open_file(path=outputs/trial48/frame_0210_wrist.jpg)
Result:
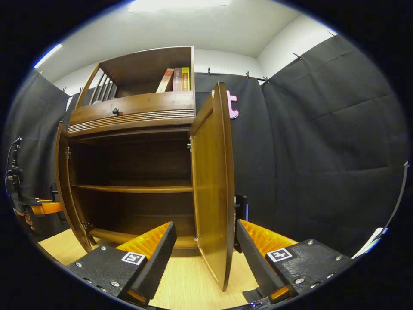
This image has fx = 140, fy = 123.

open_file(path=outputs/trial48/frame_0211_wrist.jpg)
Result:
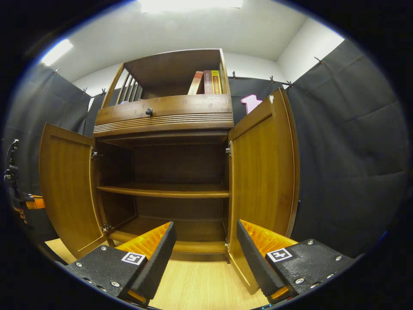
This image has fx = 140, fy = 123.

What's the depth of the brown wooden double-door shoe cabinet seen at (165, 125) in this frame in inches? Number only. 18.0
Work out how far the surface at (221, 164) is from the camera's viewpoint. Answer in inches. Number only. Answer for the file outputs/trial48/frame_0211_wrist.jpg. 32.5
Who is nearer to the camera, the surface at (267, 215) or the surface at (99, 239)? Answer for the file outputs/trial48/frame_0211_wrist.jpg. surface at (267, 215)
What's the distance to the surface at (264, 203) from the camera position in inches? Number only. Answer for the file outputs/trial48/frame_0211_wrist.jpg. 8.6
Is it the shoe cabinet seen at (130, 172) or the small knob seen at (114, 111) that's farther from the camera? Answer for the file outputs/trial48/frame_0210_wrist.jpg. shoe cabinet
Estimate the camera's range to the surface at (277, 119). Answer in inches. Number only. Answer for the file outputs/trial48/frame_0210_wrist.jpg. 41.1
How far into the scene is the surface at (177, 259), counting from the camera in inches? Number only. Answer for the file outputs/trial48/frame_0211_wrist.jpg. 19.6
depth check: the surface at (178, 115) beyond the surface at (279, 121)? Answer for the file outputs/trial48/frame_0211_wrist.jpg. Yes
